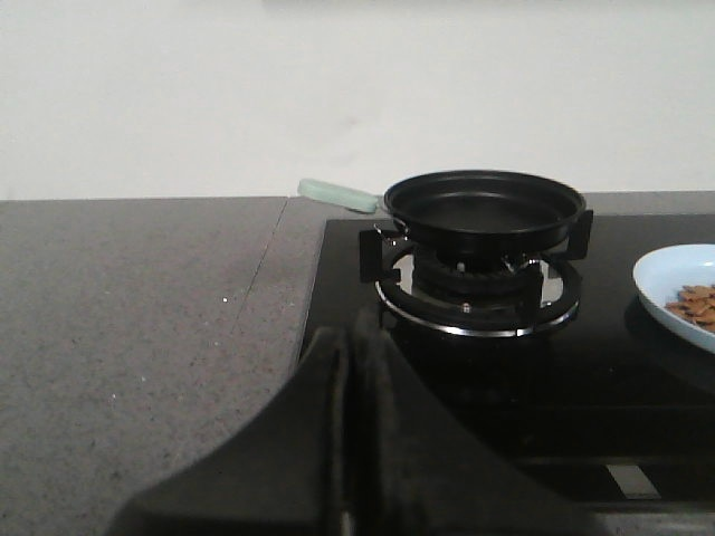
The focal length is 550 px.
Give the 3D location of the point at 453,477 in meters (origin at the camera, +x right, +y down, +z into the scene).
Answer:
(0.011, 0.028, 0.065)

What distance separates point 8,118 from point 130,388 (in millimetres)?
516

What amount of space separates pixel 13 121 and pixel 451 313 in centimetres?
63.4

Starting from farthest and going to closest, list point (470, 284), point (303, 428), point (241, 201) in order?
point (241, 201)
point (470, 284)
point (303, 428)

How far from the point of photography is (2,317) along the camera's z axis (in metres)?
0.477

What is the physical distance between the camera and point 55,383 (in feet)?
1.291

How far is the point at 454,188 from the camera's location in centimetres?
53.9

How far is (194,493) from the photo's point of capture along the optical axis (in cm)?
5.8

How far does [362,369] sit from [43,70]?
2.453 feet

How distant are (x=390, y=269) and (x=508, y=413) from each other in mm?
176

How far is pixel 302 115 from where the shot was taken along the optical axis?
0.714 meters

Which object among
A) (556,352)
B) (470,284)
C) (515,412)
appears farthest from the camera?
(470,284)

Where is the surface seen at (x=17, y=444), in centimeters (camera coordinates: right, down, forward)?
(-21.0, 12.4, 33.9)

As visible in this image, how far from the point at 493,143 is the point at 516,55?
0.112 m

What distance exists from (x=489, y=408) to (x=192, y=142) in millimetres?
541

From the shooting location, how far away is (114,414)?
362 millimetres

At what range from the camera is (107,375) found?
400 millimetres

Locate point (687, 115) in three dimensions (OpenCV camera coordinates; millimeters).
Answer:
(421, -163, 706)

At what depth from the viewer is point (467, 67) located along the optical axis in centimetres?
68.5

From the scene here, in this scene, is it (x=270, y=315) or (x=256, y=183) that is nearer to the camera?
(x=270, y=315)

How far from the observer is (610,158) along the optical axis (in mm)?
732

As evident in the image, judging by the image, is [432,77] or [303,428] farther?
[432,77]

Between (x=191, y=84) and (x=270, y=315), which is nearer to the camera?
(x=270, y=315)
